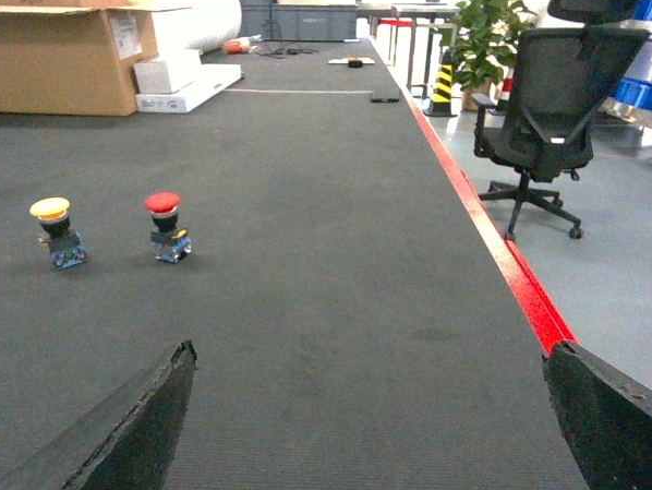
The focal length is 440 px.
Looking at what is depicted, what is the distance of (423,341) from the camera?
41.7cm

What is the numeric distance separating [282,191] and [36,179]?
0.445 meters

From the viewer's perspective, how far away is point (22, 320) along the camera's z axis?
43.9 cm

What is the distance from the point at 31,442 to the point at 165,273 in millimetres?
226

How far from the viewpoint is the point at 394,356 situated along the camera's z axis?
1.306 ft

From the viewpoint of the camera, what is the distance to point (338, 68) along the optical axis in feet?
6.277

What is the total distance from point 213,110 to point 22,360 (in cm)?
94.8

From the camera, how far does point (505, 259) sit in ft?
1.821

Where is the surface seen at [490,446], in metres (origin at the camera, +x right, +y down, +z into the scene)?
(0.121, 0.150, 0.319)

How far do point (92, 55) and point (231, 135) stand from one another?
413 millimetres

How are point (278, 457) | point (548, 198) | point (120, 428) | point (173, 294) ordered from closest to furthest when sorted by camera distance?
point (120, 428) < point (278, 457) < point (173, 294) < point (548, 198)

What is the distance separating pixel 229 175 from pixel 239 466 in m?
0.588

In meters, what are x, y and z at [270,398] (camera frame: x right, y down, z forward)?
(-0.045, 0.126, 0.355)

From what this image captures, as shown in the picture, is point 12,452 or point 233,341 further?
point 233,341

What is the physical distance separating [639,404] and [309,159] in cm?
83.1

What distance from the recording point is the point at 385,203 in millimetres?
707

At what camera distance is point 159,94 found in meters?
1.175

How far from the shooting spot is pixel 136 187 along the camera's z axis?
75.4 centimetres

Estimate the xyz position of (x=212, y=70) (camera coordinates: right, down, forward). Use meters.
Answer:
(-0.383, -0.585, 1.482)

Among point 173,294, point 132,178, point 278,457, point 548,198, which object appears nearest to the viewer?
point 278,457

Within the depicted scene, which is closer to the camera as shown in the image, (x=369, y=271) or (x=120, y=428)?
(x=120, y=428)

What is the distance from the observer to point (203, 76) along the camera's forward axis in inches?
54.68
